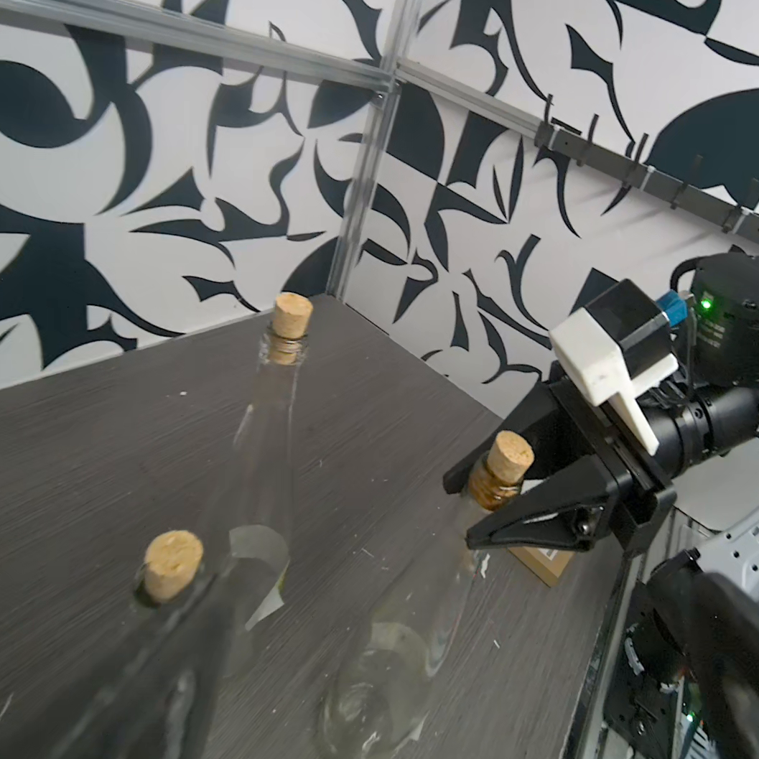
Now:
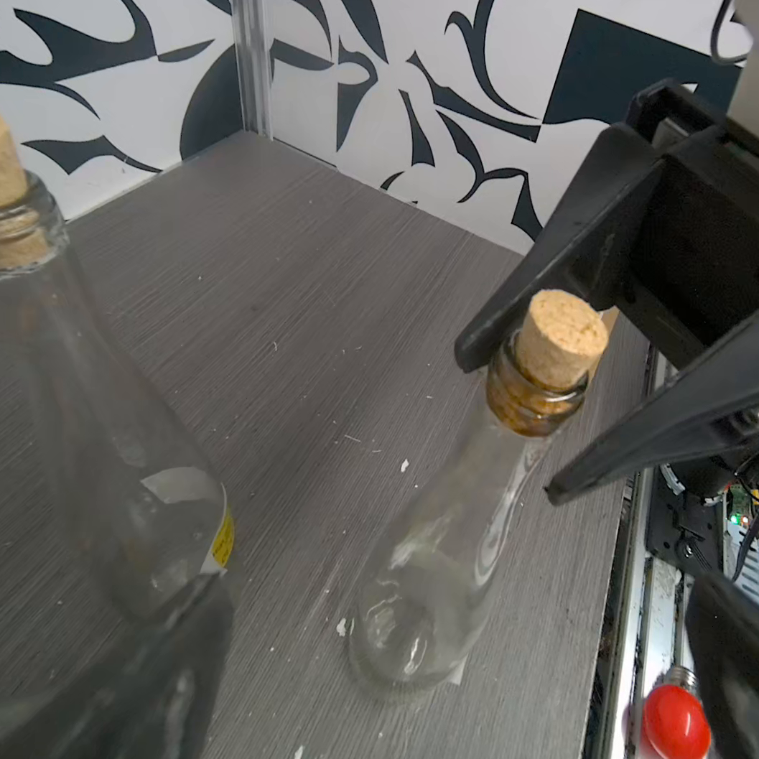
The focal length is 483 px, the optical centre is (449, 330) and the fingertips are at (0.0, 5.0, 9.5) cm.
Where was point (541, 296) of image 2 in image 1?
[502, 433]
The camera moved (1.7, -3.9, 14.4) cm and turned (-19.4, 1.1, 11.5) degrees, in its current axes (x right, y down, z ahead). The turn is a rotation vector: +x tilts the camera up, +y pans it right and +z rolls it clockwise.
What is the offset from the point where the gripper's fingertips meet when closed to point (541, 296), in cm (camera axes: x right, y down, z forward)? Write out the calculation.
Same point in image 1: (502, 433)
Lens distortion: small, but non-square pixels can throw off triangulation
Depth by eye ≈ 13.4 cm
Right of the camera = (x − centre x) × depth ÷ focal length = (541 − 449) × 13.4 ÷ 483 = 2.6 cm
Down from the camera = (y − centre y) × depth ÷ focal length = (296 − 330) × 13.4 ÷ 483 = -0.9 cm
From the fingertips = (right, down, depth) − fingertips = (2.6, -0.9, 13.4) − (0.0, 5.0, 9.5) = (2.6, -5.9, 3.9) cm
Between the fingers? no
